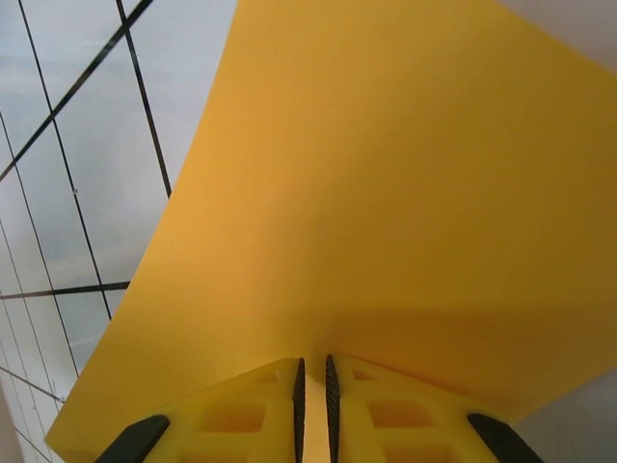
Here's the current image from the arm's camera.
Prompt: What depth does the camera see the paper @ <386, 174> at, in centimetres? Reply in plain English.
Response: About 7.6 centimeters from the camera.

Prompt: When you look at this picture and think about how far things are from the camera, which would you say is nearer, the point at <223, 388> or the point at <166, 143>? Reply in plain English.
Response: The point at <223, 388>, it seems.

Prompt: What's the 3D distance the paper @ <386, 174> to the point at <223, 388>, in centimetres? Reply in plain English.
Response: They're about 5.2 centimeters apart.

